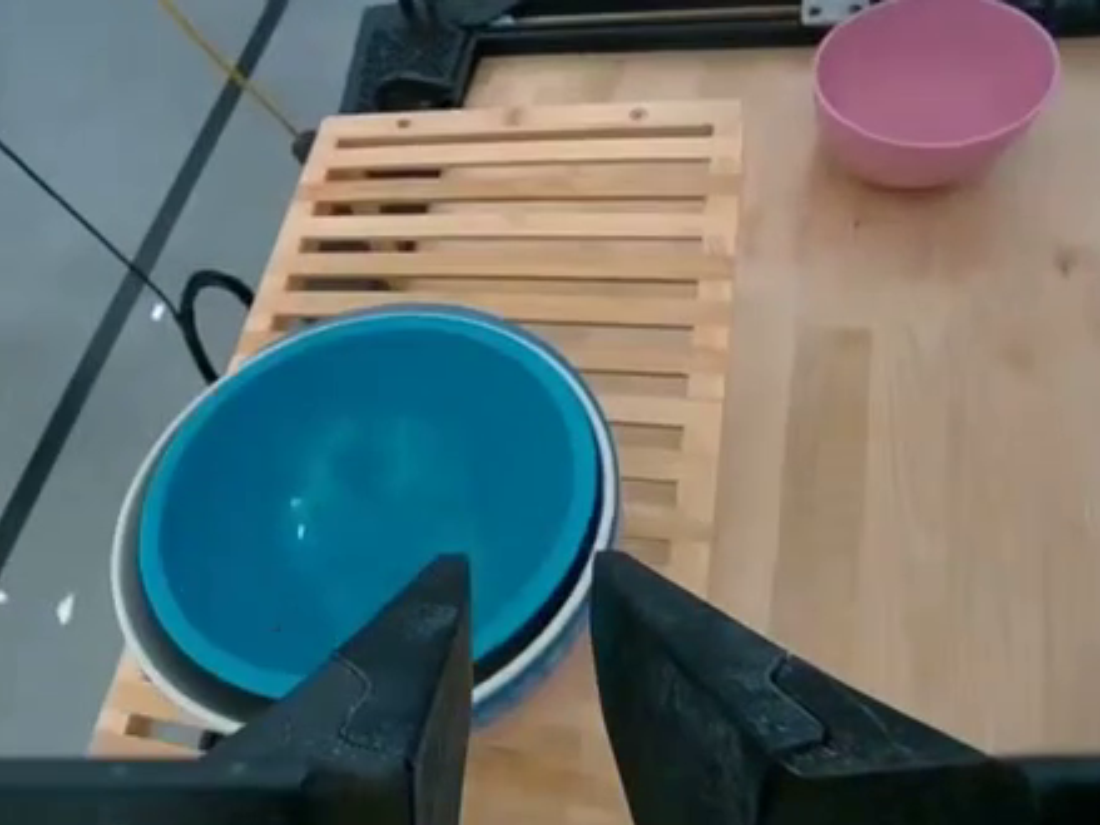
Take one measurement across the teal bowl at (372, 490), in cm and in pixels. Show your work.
True size: about 15.3 cm
Opposite edges: (140, 538), (596, 455)
Size in the image = sqrt((596 - 140)^2 + (538 - 455)^2) = 463 px
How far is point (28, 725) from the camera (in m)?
1.48
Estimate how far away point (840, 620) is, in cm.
46.2
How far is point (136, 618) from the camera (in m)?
0.25
